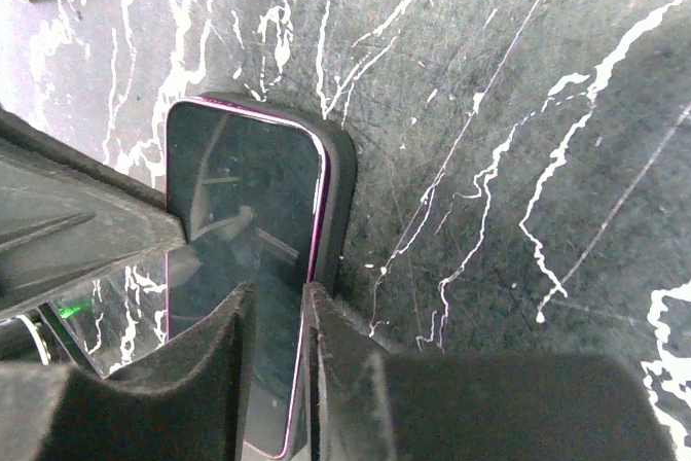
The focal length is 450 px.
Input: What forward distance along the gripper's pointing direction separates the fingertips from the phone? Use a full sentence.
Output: The fingertips would draw level with the phone after a forward move of 3.5 cm.
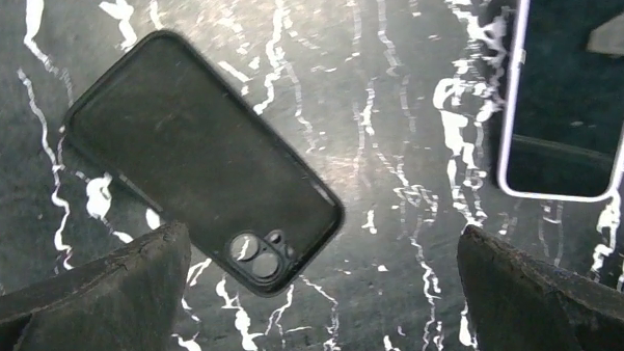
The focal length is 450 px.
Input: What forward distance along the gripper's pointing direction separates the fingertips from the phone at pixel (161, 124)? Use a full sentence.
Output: The fingertips would draw level with the phone at pixel (161, 124) after a forward move of 9.1 cm.
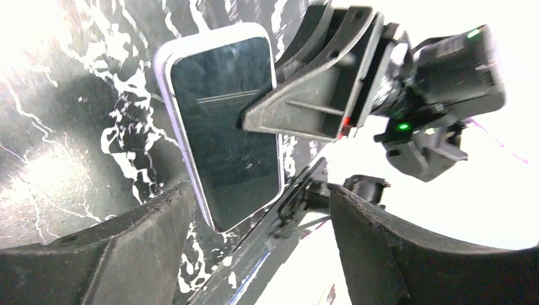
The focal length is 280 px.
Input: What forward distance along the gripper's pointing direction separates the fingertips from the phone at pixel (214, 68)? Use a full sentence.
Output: The fingertips would draw level with the phone after a forward move of 5.9 cm.
